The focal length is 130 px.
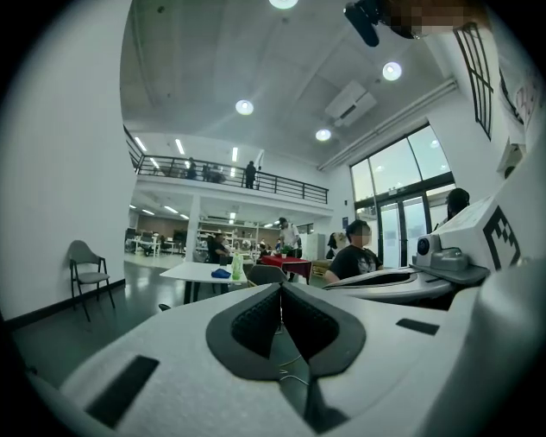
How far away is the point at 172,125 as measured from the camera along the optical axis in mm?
3683

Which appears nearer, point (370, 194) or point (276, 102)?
point (276, 102)

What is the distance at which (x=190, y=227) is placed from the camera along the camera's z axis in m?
3.502

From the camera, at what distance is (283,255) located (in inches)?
111.36

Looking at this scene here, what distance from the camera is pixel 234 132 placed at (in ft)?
14.438

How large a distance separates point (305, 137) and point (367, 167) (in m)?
2.709

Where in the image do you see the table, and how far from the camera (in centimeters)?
[197,273], 101.3 centimeters

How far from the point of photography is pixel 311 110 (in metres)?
3.529

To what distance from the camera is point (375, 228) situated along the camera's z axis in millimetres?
3798

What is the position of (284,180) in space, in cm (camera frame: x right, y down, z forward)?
(45.9, -154.9, 523.9)

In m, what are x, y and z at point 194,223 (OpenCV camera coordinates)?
(-2.342, 0.142, 3.578)

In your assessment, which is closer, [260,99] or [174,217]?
[260,99]

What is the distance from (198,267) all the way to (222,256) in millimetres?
319

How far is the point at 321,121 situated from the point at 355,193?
309.5 cm

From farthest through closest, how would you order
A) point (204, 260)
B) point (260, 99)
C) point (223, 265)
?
point (260, 99)
point (204, 260)
point (223, 265)

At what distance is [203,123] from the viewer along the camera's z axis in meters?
3.937

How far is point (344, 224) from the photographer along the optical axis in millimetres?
4856

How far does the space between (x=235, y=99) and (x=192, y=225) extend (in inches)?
167.90
